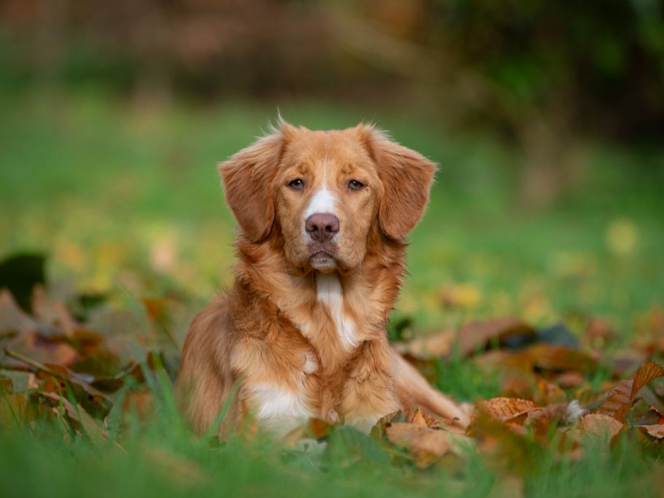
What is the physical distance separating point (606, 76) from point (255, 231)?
35.3 feet

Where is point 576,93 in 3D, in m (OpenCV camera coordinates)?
(3.79, -2.41, 13.73)

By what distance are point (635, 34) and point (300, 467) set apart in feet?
35.2

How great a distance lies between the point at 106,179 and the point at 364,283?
1048 cm

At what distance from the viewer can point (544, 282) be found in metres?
8.37

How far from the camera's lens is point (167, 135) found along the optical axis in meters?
18.0

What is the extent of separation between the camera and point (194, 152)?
16.4 meters

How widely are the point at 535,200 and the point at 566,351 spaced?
9113 millimetres

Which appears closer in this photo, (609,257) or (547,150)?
(609,257)

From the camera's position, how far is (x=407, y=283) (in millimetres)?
8020

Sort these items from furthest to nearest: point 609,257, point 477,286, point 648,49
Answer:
point 648,49 > point 609,257 > point 477,286

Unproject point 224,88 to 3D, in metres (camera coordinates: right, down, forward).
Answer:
(-3.12, -4.67, 25.78)

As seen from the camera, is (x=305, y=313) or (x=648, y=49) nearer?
(x=305, y=313)

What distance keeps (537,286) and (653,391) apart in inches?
162

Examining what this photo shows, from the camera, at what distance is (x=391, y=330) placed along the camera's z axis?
479 cm

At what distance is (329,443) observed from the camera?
10.5 feet

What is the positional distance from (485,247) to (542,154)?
3.82 metres

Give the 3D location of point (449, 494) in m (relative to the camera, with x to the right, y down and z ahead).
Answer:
(0.36, 0.76, 2.75)

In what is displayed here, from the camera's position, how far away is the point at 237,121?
1982cm

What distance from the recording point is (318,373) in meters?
3.75

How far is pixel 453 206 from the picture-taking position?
46.3ft

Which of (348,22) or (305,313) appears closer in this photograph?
(305,313)

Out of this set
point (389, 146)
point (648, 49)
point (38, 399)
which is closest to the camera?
point (38, 399)
